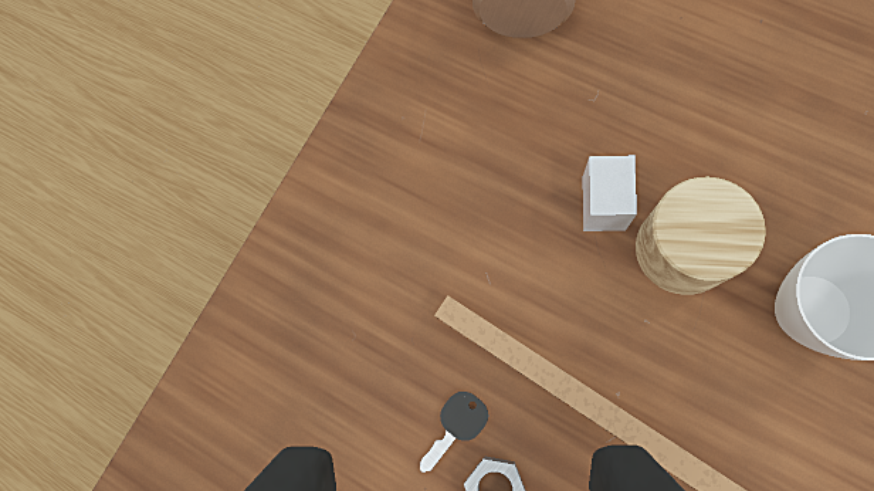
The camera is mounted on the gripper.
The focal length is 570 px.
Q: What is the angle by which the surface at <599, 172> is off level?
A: ~0°.
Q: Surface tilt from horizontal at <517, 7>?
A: ~90°.
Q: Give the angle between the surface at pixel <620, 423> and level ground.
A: ~0°.
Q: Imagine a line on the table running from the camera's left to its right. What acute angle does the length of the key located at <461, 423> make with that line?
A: ~51°.
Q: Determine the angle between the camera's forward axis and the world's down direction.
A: ~16°.
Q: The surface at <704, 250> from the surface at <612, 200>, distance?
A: ~2 inches.
